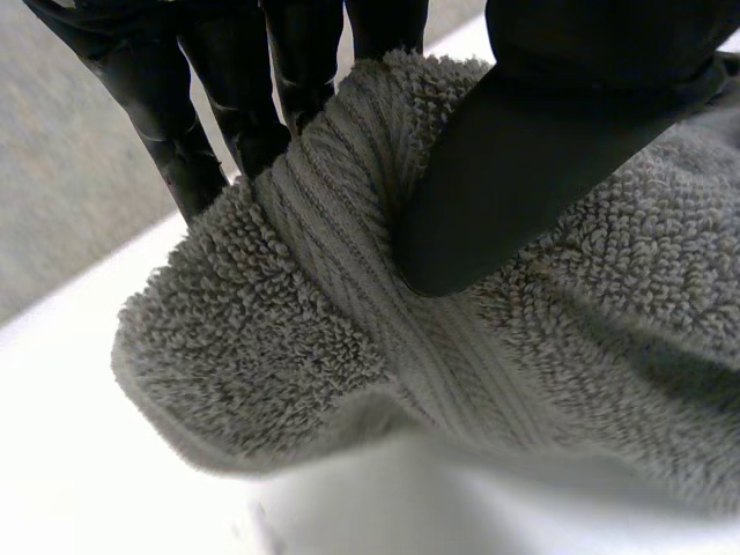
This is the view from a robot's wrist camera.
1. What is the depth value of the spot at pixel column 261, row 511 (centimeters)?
31.8 cm
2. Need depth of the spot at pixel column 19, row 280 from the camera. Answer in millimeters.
623 mm
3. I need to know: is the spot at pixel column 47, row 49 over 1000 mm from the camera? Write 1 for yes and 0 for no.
0
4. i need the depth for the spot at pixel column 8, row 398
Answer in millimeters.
483 mm
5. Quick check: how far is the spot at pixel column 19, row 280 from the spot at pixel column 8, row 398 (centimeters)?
21.4 cm
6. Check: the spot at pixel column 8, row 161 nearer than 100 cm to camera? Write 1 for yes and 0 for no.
1
